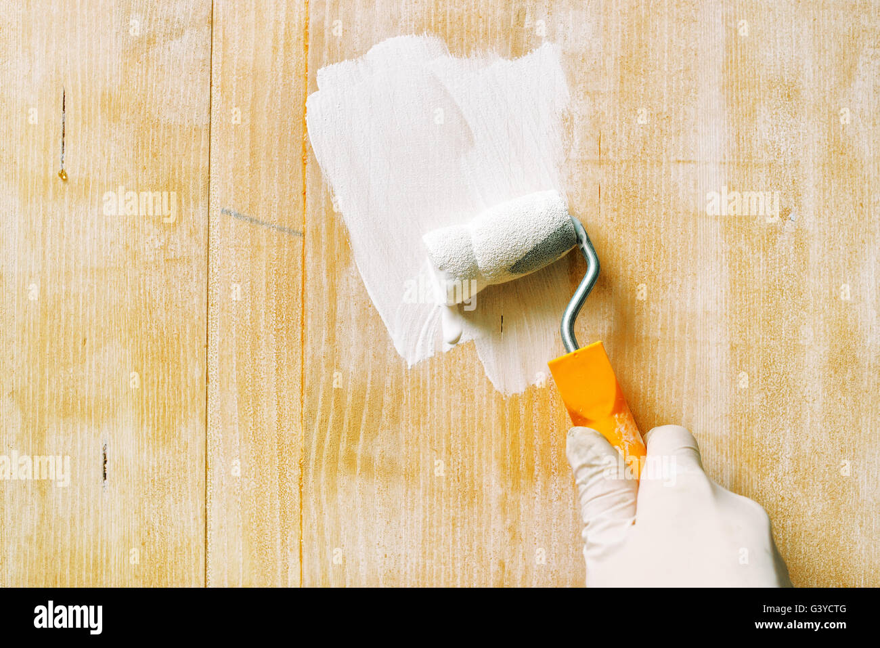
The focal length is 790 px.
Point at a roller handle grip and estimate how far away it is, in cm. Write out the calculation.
Position in the image: (599, 399)
Opposite edges: (568, 354), (642, 466)
Apparent span = sqrt((642 - 568)^2 + (466 - 354)^2) = 134 px
Physical span: about 6.5 cm
Distance from the camera = focal length * physical span / apparent span = 790 * 6.5 / 134 = 38.3 cm
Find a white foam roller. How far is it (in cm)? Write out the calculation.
Position in the image: (503, 240)
Opposite edges: (431, 261), (570, 219)
Apparent span = sqrt((570 - 431)^2 + (261 - 219)^2) = 145 px
Physical span: about 6.8 cm
Distance from the camera = focal length * physical span / apparent span = 790 * 6.8 / 145 = 37.0 cm
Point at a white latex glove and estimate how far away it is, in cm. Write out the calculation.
Position in the image: (667, 519)
Opposite edges: (568, 462), (790, 582)
Apparent span = sqrt((790 - 568)^2 + (582 - 462)^2) = 252 px
Physical span: about 12.0 cm
Distance from the camera = focal length * physical span / apparent span = 790 * 12.0 / 252 = 37.6 cm
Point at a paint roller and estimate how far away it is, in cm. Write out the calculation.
Position in the image: (525, 254)
Opposite edges: (483, 212), (642, 463)
Apparent span = sqrt((642 - 483)^2 + (463 - 212)^2) = 297 px
Physical span: about 14.1 cm
Distance from the camera = focal length * physical span / apparent span = 790 * 14.1 / 297 = 37.5 cm
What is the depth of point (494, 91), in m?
0.393
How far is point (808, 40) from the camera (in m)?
0.394
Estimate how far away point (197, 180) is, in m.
0.397
